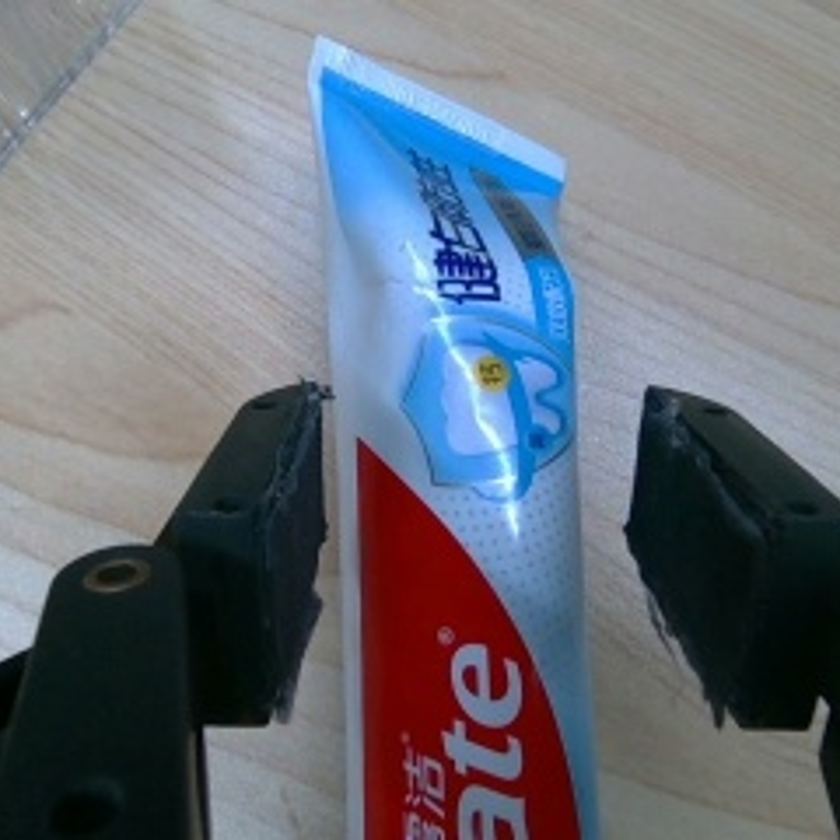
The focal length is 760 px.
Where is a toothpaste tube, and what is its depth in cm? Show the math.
Position in the image: (449, 281)
Endpoints: (336, 444), (571, 431)
Size in the image = √((571 - 336)² + (444 - 431)²) = 235 px
Actual size ≈ 3.6 cm
Distance = focal length · actual size / size in the image = 760 · 3.6 / 235 = 11.6 cm
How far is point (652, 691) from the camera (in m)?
0.140
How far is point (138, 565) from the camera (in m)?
0.071
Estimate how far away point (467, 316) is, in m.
0.117
